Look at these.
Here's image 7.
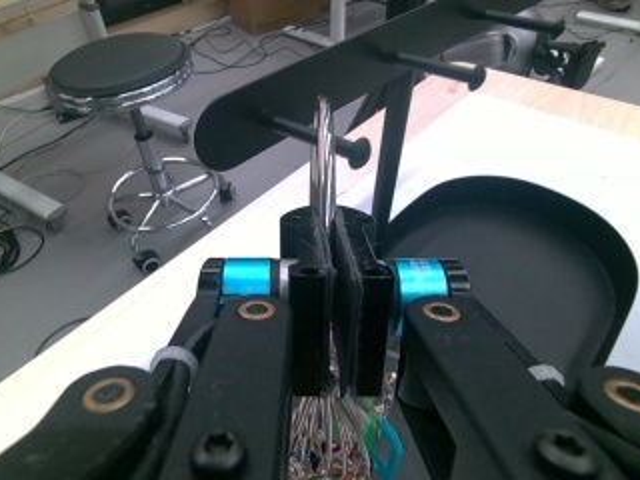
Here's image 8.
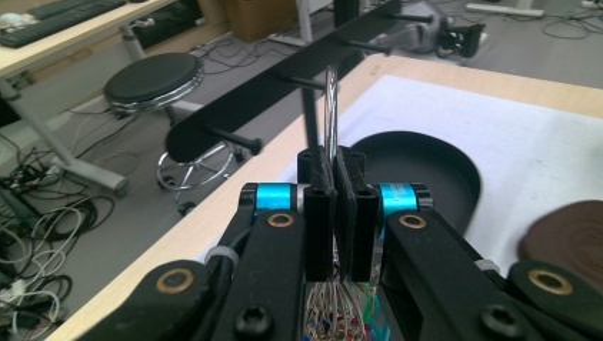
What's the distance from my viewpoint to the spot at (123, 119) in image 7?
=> 170.9 cm
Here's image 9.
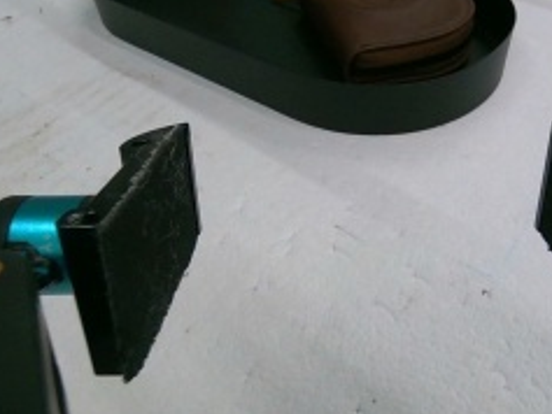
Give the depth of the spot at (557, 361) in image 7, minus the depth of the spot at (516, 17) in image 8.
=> -182.0 cm
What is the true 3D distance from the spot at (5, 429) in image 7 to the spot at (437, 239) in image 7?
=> 32.9 cm
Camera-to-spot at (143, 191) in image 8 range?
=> 133.4 cm
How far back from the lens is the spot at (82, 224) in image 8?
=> 124.2 cm
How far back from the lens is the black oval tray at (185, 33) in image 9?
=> 27.9 cm
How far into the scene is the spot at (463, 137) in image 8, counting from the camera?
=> 40.9 cm
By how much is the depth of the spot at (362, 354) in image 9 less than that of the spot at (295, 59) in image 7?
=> 189.5 cm
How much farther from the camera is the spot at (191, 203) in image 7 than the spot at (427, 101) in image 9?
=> 109.8 cm
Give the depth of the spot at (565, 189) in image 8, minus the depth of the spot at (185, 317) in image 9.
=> 14.1 cm
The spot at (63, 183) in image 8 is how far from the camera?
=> 144.8 cm
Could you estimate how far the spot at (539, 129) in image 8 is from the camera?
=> 40.1 cm
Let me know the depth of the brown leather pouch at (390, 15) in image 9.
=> 26.7 cm
